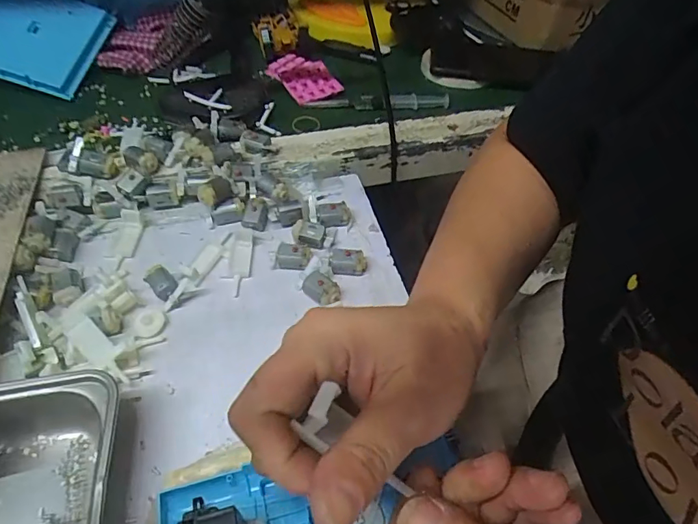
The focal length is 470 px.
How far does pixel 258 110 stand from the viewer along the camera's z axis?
51.1cm

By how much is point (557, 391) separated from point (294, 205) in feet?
0.836

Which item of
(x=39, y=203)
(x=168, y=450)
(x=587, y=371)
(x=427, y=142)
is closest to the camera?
(x=168, y=450)

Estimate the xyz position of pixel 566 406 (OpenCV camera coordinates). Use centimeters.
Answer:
(15.5, 10.3, 33.8)

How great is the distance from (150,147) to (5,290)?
0.564ft

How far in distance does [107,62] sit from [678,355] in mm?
616

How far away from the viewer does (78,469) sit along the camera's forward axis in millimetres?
282

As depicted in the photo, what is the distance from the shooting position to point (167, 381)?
328mm

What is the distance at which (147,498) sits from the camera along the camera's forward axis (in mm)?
280

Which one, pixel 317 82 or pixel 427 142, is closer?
pixel 427 142

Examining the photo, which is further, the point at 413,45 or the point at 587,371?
the point at 413,45

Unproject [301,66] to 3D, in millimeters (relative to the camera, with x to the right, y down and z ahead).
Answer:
(-57, -235, 569)

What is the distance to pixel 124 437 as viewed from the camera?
0.303 m

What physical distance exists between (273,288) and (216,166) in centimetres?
12.7

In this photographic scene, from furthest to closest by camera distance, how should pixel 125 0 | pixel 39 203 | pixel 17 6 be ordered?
pixel 125 0 > pixel 17 6 > pixel 39 203

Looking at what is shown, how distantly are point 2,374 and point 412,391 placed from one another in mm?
282

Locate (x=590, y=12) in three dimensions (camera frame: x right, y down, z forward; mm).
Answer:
(296, -307, 581)

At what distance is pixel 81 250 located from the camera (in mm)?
393

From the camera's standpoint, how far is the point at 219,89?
51.5 cm

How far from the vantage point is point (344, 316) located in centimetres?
18.5

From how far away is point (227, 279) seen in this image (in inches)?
15.08

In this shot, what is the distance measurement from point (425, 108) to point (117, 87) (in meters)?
0.358
